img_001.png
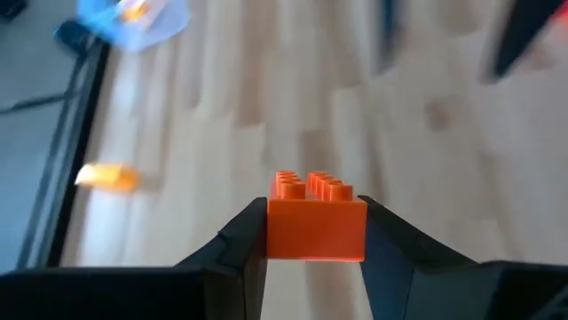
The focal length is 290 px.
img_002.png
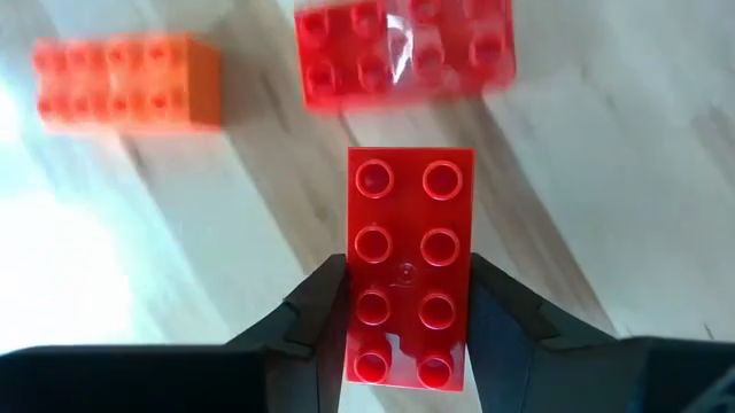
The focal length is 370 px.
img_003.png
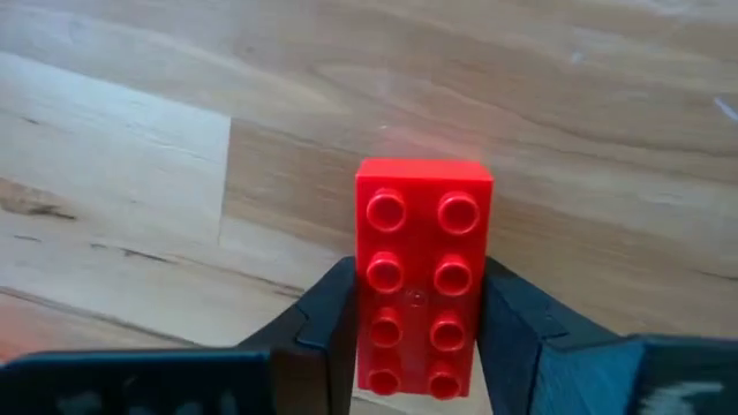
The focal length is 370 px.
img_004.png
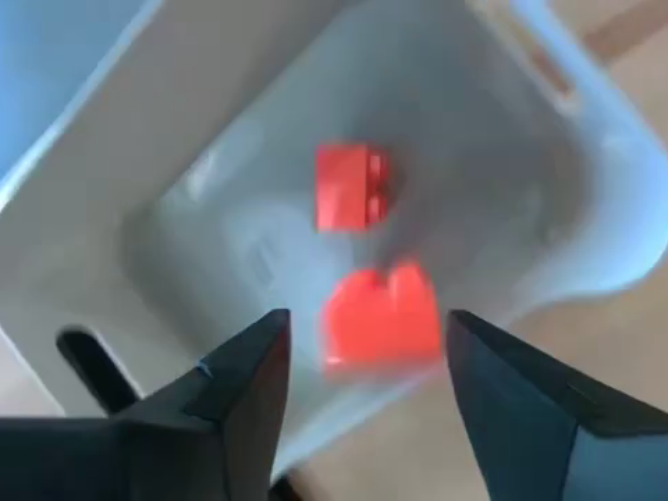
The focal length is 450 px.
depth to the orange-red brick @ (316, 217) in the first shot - 91 mm
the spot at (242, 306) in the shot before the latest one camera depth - 122 mm
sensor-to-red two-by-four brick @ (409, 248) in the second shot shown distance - 91 mm
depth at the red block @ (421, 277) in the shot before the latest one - 90 mm
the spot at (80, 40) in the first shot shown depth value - 501 mm
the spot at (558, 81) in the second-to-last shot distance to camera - 89 mm
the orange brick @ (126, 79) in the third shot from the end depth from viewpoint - 129 mm
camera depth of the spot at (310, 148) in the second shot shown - 141 mm
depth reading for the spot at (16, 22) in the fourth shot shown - 1203 mm
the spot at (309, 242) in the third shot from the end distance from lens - 145 mm
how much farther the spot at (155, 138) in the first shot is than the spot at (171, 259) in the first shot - 69 mm
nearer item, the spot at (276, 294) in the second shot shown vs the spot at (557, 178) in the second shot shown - the spot at (557, 178) in the second shot shown
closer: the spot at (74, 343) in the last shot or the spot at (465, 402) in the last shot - the spot at (465, 402) in the last shot
